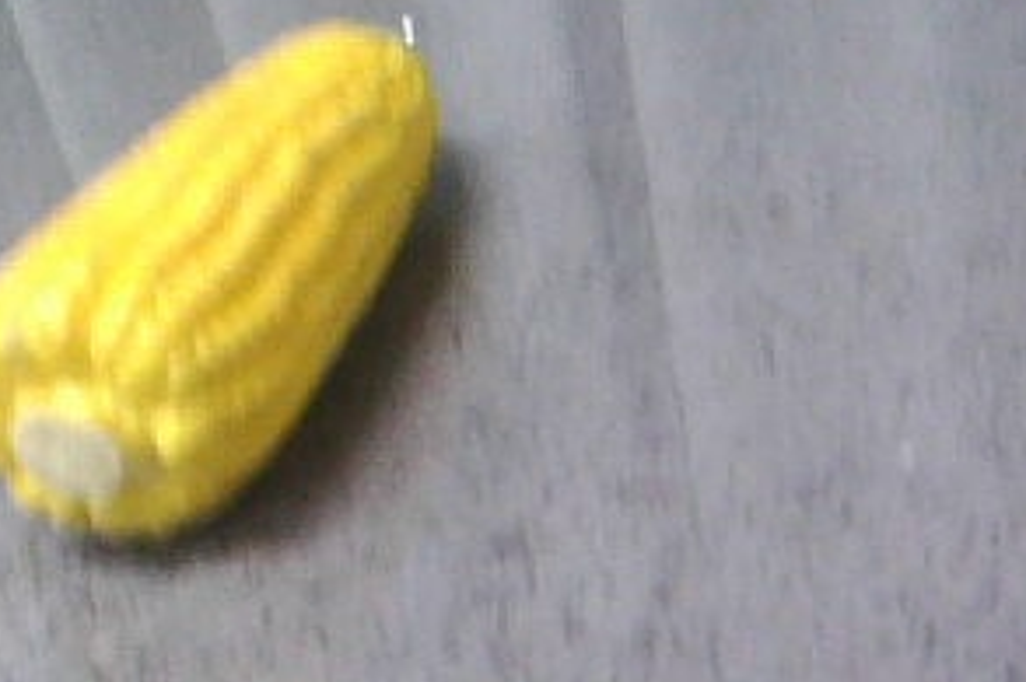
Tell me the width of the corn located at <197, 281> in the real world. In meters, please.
That'd be about 0.056 m.

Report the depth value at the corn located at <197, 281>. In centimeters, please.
Its depth is about 27.7 cm.

